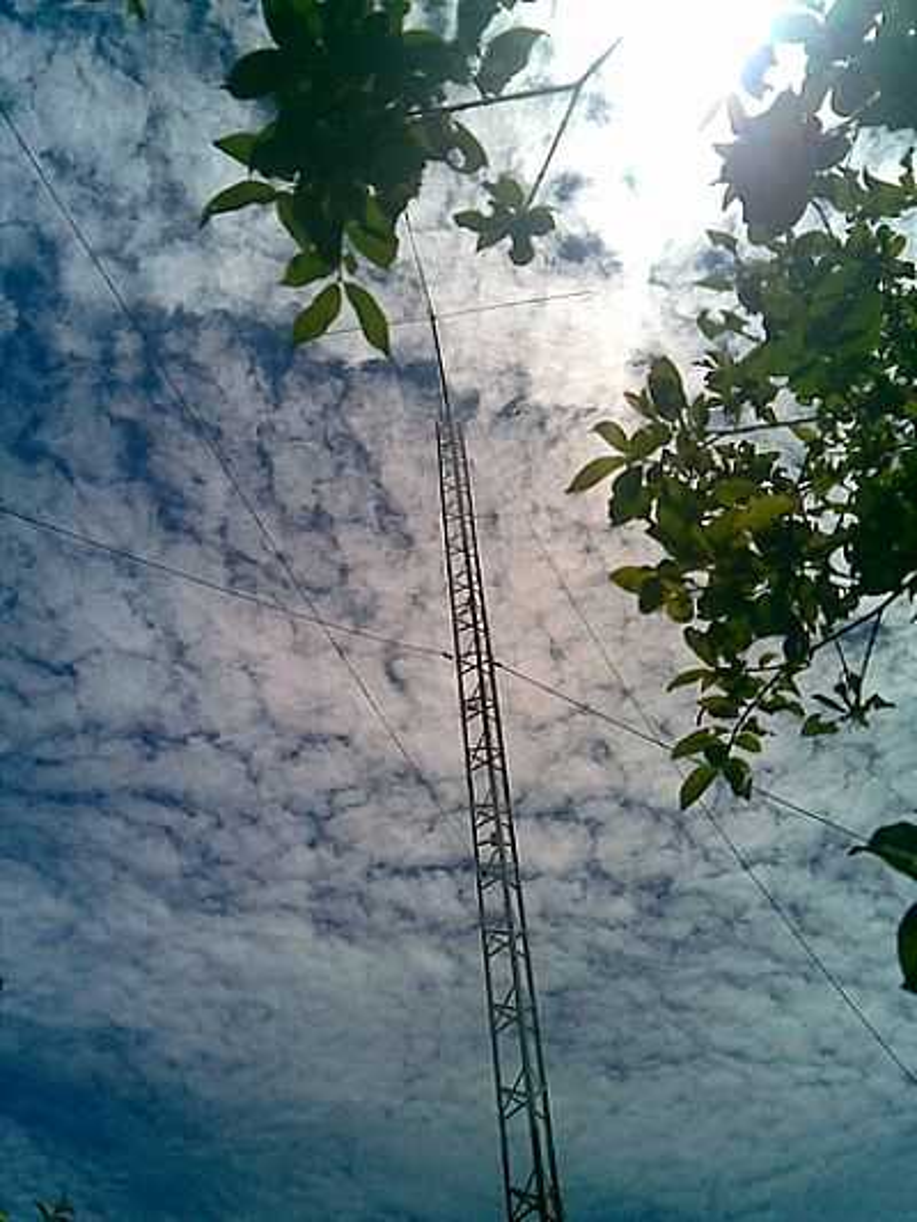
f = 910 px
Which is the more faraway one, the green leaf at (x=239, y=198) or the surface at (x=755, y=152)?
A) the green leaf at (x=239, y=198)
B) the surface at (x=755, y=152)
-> B)
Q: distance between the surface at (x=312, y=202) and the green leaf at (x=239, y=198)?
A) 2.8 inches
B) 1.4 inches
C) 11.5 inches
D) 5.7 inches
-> A)
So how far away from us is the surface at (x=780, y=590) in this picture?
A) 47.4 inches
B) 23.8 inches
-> A)
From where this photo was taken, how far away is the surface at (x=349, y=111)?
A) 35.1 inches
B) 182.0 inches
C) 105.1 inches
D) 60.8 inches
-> A)
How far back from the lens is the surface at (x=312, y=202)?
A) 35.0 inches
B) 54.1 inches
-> A)
